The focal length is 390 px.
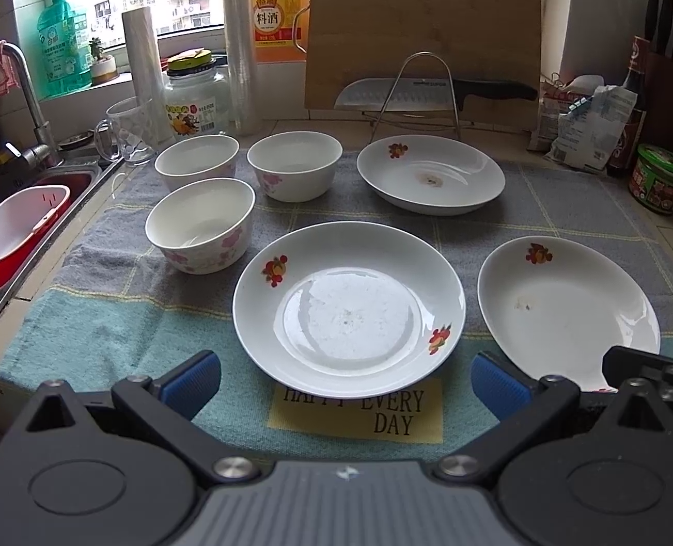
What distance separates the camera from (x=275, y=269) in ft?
1.137

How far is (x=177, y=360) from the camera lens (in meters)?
0.295

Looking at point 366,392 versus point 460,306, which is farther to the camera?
point 460,306

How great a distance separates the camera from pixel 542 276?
344 millimetres

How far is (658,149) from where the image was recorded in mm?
445

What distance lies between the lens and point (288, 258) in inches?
14.02

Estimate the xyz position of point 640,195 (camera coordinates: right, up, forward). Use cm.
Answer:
(47.2, 11.8, 45.4)

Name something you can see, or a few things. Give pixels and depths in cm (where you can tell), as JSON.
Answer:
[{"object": "cutting board", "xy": [424, 35], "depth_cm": 47.7}, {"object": "grey-and-teal towel", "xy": [109, 330], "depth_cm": 31.9}, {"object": "wire rack", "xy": [451, 87]}]

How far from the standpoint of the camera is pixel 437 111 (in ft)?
1.694

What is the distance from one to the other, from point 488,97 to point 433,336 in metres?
0.387

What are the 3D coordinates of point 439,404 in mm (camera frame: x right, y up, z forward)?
(75, -97, 266)

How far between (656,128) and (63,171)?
1.072 m

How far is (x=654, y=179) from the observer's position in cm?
42.1

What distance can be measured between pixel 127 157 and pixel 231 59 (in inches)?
9.07

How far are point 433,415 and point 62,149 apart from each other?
823 millimetres

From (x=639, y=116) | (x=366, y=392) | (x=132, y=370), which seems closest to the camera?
(x=366, y=392)

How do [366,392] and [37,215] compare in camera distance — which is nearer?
[366,392]

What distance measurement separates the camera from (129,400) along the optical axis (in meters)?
0.079
